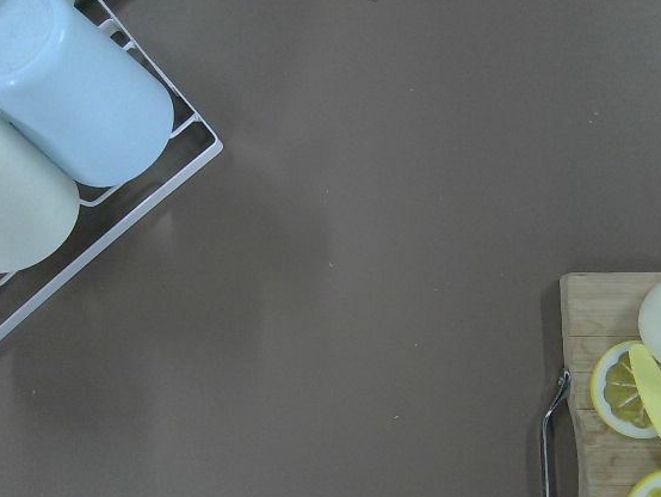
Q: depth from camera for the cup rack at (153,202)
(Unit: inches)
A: 15.6 in
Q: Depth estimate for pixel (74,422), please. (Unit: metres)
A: 0.373 m
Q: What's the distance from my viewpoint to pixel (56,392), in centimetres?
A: 37.8 cm
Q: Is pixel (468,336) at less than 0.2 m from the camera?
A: no
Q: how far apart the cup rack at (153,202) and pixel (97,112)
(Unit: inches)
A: 4.8 in
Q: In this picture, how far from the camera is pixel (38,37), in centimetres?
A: 25.1 cm
